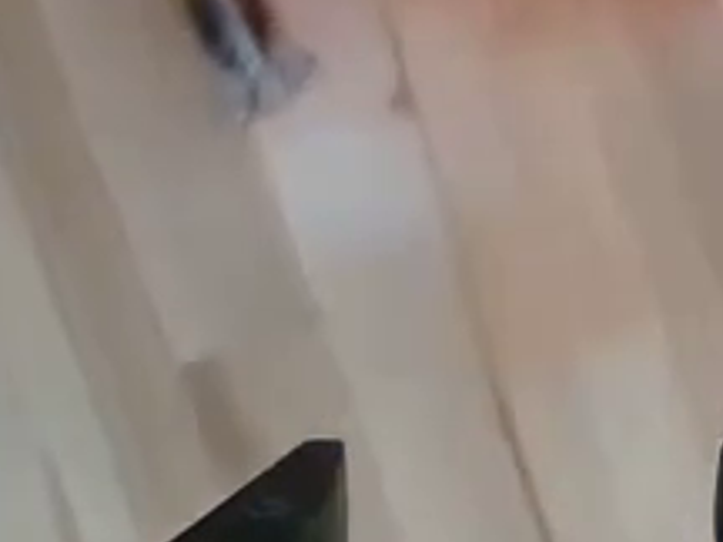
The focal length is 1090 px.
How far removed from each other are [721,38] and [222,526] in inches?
9.91

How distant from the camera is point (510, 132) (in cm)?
30.3

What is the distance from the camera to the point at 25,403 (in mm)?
322

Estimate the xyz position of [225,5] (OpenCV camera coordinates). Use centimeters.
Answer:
(-3.7, -7.3, 30.9)

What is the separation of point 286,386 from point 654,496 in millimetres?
109

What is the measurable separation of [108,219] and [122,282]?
0.060 feet

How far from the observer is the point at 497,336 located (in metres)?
0.305

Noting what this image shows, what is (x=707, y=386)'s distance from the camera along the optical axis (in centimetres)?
29.9

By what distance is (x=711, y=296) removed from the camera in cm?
29.8

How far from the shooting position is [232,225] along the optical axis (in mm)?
313

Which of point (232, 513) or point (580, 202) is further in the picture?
point (580, 202)

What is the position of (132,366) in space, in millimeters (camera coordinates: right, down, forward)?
(-65, 27, 318)

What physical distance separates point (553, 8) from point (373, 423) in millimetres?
126

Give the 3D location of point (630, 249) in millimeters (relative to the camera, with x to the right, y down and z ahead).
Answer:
(76, -6, 300)

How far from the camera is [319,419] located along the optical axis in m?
0.312

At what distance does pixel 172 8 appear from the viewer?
1.022 ft

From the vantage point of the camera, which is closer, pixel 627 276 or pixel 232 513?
pixel 232 513

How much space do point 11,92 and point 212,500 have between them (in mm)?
128

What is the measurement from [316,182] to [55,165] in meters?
0.074

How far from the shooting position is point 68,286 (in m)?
0.319
